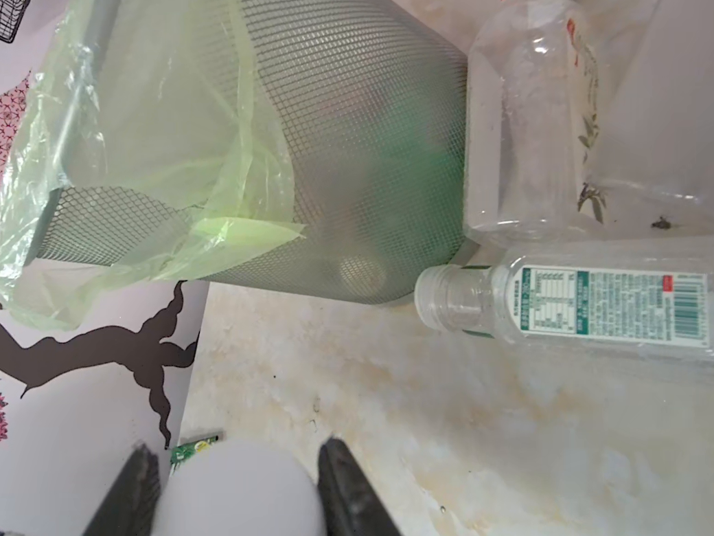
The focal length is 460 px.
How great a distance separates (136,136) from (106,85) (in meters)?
0.021

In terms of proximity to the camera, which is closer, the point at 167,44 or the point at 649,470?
the point at 167,44

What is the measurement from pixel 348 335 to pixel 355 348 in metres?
0.013

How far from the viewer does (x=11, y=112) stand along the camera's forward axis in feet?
1.719

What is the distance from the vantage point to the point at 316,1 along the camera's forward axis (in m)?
0.229

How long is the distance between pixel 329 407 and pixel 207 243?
25.8 centimetres

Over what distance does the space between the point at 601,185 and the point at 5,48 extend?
2.239ft

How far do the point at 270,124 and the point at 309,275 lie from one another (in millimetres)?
120

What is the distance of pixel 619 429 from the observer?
28.7 centimetres

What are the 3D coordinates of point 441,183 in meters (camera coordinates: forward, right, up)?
(0.312, 0.050, 0.052)

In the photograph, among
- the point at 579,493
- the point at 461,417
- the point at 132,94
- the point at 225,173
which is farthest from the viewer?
the point at 461,417

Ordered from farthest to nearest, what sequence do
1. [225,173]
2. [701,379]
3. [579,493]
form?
1. [579,493]
2. [701,379]
3. [225,173]

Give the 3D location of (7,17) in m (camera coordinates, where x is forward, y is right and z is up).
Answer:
(0.484, -0.452, 0.306)

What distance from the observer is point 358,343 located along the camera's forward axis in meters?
0.430

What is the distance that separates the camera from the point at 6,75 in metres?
0.514

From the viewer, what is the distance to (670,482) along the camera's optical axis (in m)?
0.270

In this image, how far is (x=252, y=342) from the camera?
0.557m

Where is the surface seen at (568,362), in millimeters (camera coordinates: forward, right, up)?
(308, 112, -46)

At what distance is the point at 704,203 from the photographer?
228 millimetres

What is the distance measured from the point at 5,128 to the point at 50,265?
51.0cm

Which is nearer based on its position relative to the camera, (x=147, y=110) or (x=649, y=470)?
(x=147, y=110)

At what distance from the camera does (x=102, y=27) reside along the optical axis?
0.473 feet

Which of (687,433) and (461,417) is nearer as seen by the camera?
(687,433)
